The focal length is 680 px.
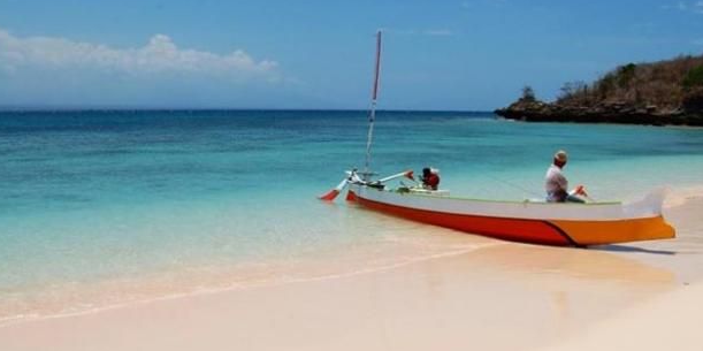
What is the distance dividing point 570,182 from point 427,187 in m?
8.26

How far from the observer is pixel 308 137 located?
47103 millimetres

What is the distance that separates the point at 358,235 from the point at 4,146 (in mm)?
28374

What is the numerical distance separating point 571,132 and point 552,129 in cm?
760

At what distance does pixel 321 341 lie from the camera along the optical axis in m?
6.02

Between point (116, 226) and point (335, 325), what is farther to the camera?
point (116, 226)

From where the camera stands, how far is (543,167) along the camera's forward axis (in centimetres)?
2568

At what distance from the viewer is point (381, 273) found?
8.87 meters

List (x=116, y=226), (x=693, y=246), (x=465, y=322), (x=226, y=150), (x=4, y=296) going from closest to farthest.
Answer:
(x=465, y=322)
(x=4, y=296)
(x=693, y=246)
(x=116, y=226)
(x=226, y=150)

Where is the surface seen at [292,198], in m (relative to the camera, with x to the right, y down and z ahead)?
(-1.38, 0.54, 16.18)

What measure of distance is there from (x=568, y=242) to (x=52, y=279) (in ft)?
24.1

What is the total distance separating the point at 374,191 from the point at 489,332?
340 inches

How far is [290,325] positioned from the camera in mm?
6557

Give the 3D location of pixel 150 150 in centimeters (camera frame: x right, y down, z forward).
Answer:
(-954, -120, 3268)

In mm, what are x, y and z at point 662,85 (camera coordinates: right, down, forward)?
(33308, -9619, 72867)

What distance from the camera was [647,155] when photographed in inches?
1231

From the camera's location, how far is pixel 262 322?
6.66 metres

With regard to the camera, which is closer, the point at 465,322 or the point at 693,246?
the point at 465,322

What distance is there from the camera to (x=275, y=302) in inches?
293

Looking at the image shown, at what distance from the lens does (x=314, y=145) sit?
124 feet

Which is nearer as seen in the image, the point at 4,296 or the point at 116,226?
the point at 4,296

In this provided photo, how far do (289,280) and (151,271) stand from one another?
199 centimetres

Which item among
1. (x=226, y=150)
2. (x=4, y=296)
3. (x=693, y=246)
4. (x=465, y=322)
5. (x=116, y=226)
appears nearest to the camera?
(x=465, y=322)
